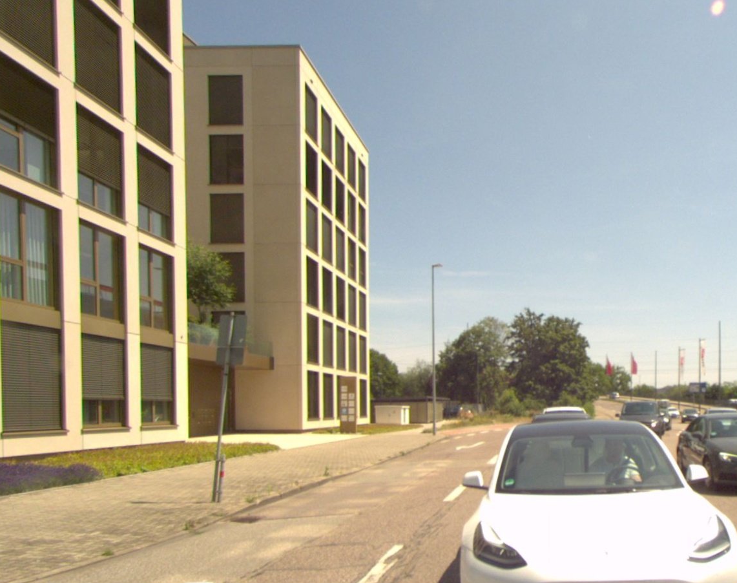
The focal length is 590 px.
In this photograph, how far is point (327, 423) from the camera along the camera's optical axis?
40.1m

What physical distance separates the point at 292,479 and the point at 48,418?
26.9 feet

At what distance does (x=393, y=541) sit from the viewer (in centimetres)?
757

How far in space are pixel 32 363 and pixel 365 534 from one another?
47.4 feet

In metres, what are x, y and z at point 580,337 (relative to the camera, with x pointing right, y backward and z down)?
(28.24, -75.28, 5.51)

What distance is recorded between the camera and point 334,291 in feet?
143

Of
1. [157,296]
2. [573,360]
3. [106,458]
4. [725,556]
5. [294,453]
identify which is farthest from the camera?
[573,360]

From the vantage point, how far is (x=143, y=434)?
23128 mm

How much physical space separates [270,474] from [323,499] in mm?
4470

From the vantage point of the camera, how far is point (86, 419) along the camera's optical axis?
70.8 ft

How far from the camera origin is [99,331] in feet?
72.1

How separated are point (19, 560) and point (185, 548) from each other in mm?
1774

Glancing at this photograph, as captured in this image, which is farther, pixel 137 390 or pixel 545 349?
pixel 545 349

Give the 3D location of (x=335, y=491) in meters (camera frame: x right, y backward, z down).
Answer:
(-0.72, -13.57, 4.56)

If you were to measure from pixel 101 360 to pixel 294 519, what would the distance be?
13.8 metres

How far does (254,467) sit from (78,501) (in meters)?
6.35

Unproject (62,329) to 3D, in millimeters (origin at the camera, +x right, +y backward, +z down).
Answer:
(-8508, -20499, 1411)

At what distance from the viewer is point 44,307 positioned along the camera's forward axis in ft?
67.8

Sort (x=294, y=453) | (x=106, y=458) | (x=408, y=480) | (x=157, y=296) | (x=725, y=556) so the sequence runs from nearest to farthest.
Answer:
(x=725, y=556), (x=408, y=480), (x=106, y=458), (x=294, y=453), (x=157, y=296)

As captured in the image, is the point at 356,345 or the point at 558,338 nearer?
the point at 356,345

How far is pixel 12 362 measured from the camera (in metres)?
18.9

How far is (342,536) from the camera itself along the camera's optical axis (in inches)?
327

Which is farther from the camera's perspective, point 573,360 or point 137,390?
point 573,360
